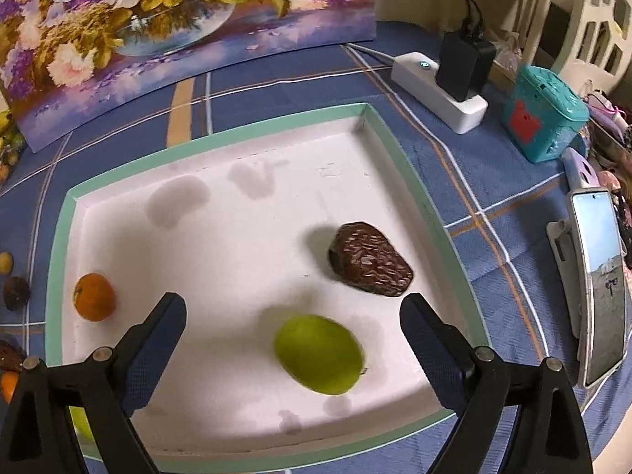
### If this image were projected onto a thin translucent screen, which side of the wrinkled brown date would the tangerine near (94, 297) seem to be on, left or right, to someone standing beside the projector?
left

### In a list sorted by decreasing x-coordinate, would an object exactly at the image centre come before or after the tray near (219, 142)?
before

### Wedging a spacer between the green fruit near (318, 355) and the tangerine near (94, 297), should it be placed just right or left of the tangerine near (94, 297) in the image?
right

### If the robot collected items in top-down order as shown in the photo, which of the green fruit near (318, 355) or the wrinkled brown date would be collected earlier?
the wrinkled brown date

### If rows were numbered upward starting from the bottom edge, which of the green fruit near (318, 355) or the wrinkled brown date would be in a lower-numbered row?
the green fruit

